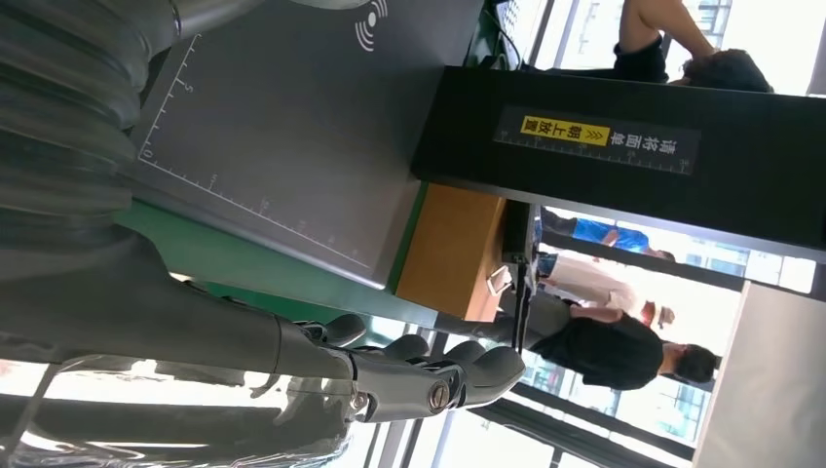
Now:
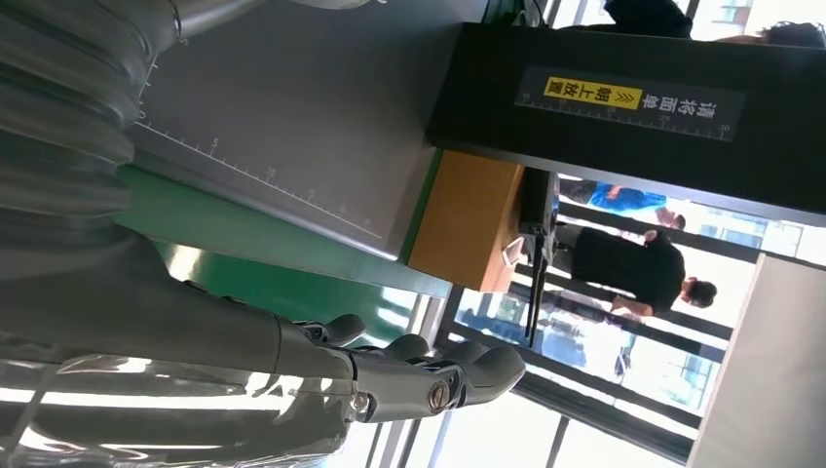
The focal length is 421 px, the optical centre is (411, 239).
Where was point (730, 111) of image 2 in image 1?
[688, 148]
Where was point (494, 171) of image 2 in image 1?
[477, 203]
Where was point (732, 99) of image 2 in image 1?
[689, 137]
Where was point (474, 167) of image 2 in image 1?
[458, 199]
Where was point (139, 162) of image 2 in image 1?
[144, 196]
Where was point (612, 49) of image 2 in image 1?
[581, 91]
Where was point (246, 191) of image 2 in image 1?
[241, 223]
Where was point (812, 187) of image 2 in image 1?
[765, 217]
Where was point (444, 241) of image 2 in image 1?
[430, 270]
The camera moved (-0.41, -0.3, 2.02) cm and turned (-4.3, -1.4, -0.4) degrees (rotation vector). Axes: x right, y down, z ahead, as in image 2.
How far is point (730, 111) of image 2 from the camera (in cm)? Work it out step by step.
In image 1: (688, 148)
Lens distortion: small
Without the rotation = (688, 148) rotated by (4.3, 1.4, 0.4) degrees = (709, 115)
Parallax in x = 709 - 730 = -21 px
Pixels from centre = 709 - 411 = 298 px
Depth = (focal length * move right - pixels from centre * move ahead) / parallax = (421 * (-0.41) - 298 * 2.02) / (-21) = (-172.61 - 601.96) / (-21) = -774.57 / (-21) = 36.9 cm
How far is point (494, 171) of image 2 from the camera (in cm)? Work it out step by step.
In image 1: (477, 203)
Lens distortion: small
Without the rotation = (477, 203) rotated by (4.3, 1.4, 0.4) degrees = (489, 171)
Parallax in x = 489 - 494 = -5 px, too small to triangulate
Estimated depth: about 56.9 cm
